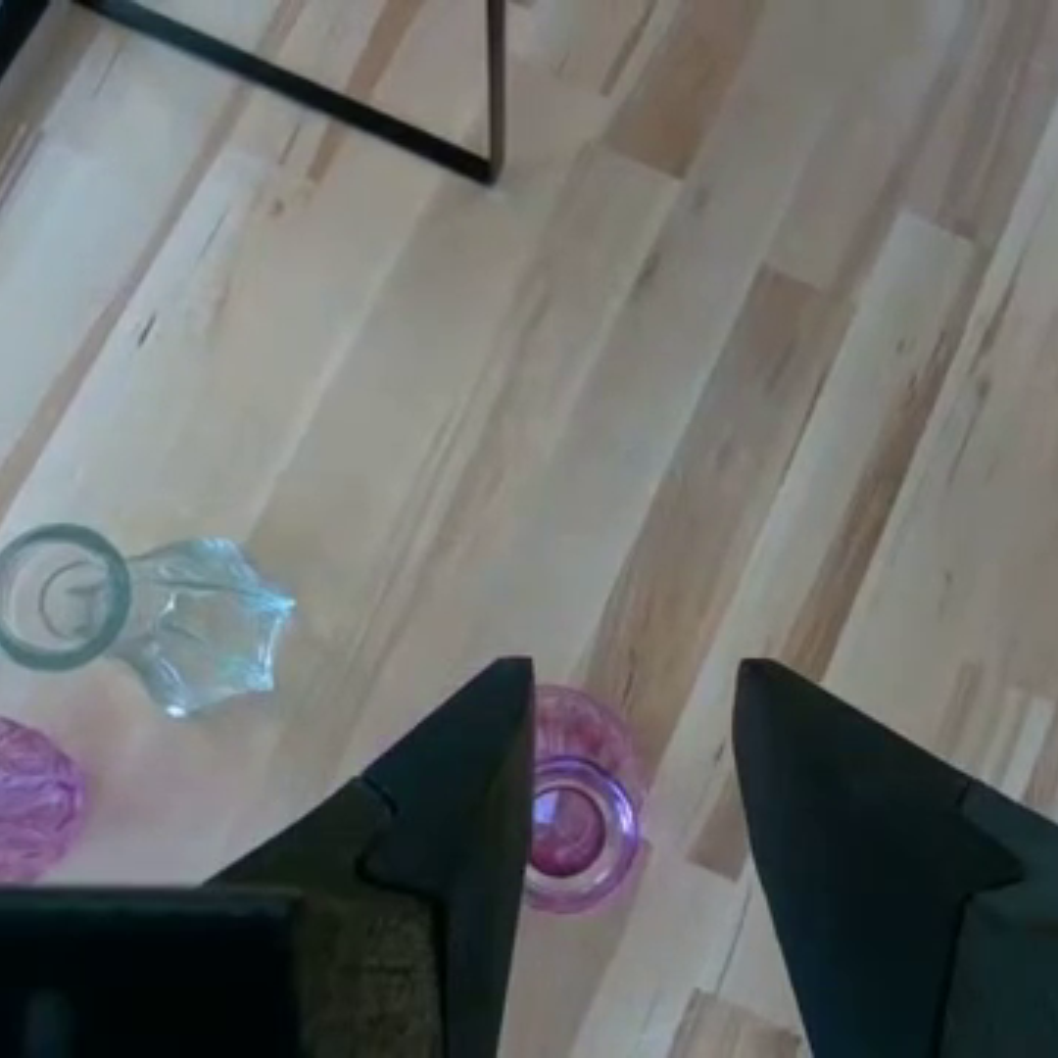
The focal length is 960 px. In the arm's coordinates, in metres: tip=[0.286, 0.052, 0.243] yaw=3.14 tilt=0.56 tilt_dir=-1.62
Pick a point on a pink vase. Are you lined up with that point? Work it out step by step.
Pink vase: pixel (577, 830)
Going straight down, the gripper lands at: (573, 732)
Gap right in the image ≈ -0.004 m
Gap up in the image ≈ -0.023 m
Image right, in the arm's axes = (cos(yaw), sin(yaw)) = (cos(3.14), sin(3.14)) = (-1.000, 0.002)
Image up, in the arm's axes = (-sin(yaw), cos(yaw)) = (-0.002, -1.000)
Move = gap right × image right + gap up × image up = -0.004 × (-1.000, 0.002) + (-0.023) × (-0.002, -1.000) = (0.004, 0.023) m
Goal = tip + move = (0.286, 0.052) + (0.004, 0.023) = (0.290, 0.075) m
Length of the move = √(0.004² + 0.023²) = 0.023 m
Lined up (within 0.02 m)? 0.023 ≥ 0.02, so no
